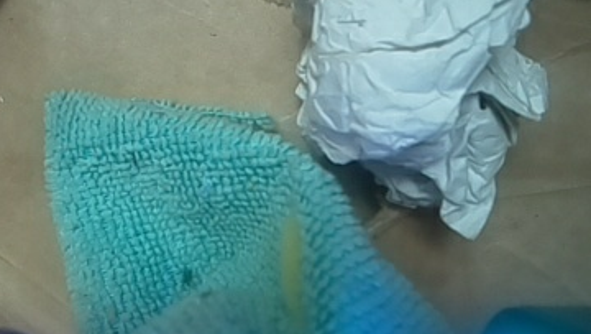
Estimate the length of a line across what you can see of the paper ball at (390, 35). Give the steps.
Actual size ≈ 2.8 cm
Endpoints: (308, 37), (518, 33)
Size in pixels = √((518 − 308)² + (37 − 33)²) = 210 px
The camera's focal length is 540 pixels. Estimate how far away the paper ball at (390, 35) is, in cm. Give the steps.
Distance from the camera = focal length × actual size ÷ size in pixels = 540 × 2.8 ÷ 210 = 7.2 cm
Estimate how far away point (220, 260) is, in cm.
11.6
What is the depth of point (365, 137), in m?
0.074
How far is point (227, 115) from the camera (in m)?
0.124
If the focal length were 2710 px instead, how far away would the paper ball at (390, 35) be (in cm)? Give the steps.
Distance from the camera = focal length × actual size ÷ size in pixels = 2710 × 2.8 ÷ 210 = 36.1 cm
